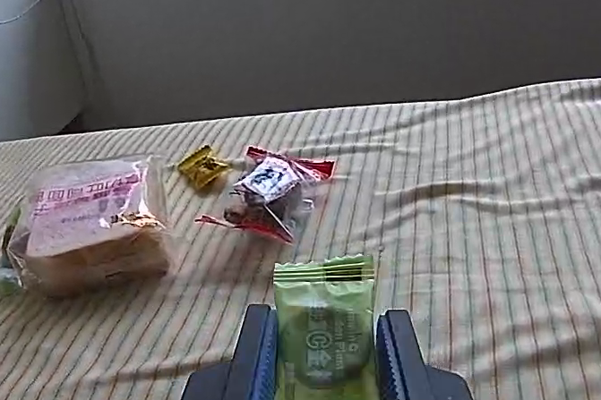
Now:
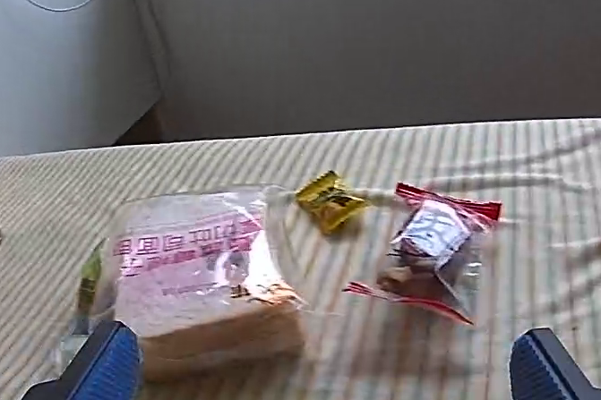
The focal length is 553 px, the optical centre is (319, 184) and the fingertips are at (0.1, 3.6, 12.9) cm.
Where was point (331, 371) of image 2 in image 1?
[187, 283]
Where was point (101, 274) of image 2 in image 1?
[19, 221]
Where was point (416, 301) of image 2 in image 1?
[253, 229]
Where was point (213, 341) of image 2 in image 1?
[97, 258]
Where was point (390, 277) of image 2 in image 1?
[232, 211]
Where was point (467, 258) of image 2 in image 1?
[300, 201]
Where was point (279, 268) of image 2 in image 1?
[150, 206]
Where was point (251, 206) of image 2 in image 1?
[135, 166]
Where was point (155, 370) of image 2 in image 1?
[56, 285]
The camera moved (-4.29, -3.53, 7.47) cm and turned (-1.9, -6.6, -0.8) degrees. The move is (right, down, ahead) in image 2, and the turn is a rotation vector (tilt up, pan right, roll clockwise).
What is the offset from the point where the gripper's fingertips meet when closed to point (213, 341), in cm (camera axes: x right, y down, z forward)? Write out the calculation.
In image 1: (97, 258)
Lens distortion: large, but it mostly cancels out here
Corrected for the turn = (97, 258) rotated by (1.9, 6.6, 0.8) degrees = (168, 234)
Shift in y = 234 − 341 = -107 px
Pixels from centre = 234 − 184 = 50 px
Depth = (focal length × move down − pixels from centre × move ahead) / shift = (553 × (-3.53) − 50 × 7.47) / (-107) = (-1952.09 − 373.5) / (-107) = -2325.59 / (-107) = 21.7 cm
Right of the camera ≈ -4.3 cm
Down from the camera ≈ 6.4 cm
Offset = (right, down, depth) − fingertips = (-4.3, 6.4, 21.7) − (0.1, 3.6, 12.9) = (-4.4, 2.8, 8.8) cm
Between the fingers? no
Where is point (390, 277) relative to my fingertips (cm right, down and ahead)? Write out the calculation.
In image 1: (232, 211)
Lens distortion: small
Corrected for the turn = (232, 211) rotated by (1.9, 6.6, 0.8) degrees = (296, 192)
Shift in x = 296 − 390 = -94 px
Pixels from centre = 296 − 319 = -23 px
Depth = (focal length × move right − pixels from centre × move ahead) / shift = (553 × (-4.29) − (-23) × 7.47) / (-94) = (-2372.37 − (-171.81)) / (-94) = -2200.56 / (-94) = 23.4 cm
Right of the camera = (x − centre x) × depth / focal length = (390 − 319) × 23.4 / 553 = 3.0 cm
Down from the camera = (y − centre y) × depth / focal length = (277 − 184) × 23.4 / 553 = 3.9 cm
Offset = (right, down, depth) − fingertips = (3.0, 3.9, 23.4) − (0.1, 3.6, 12.9) = (2.9, 0.3, 10.5) cm
Between the fingers? no
